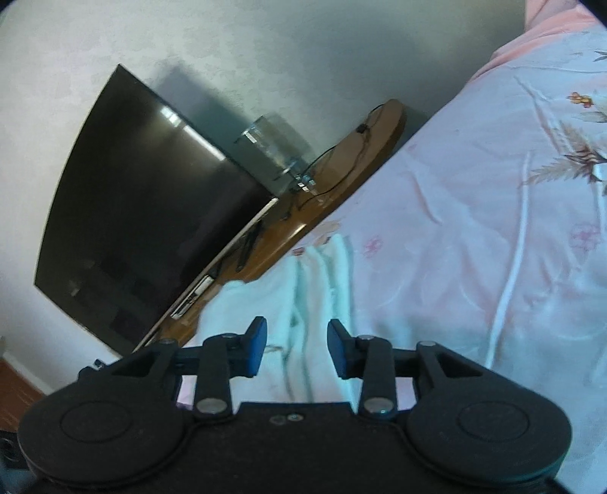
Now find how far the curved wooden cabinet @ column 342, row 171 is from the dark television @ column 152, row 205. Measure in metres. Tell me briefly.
Close to 0.601 m.
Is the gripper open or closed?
The gripper is open.
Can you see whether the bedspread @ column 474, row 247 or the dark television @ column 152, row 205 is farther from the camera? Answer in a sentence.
The dark television is further away.
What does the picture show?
A black gripper faces a pale folded cloth on a light floral fabric, with a dark television and a clear container on a brown wooden surface against a pale wall.
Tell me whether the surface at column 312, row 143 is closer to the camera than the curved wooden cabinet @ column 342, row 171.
Nope.
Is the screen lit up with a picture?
No, the screen is dark.
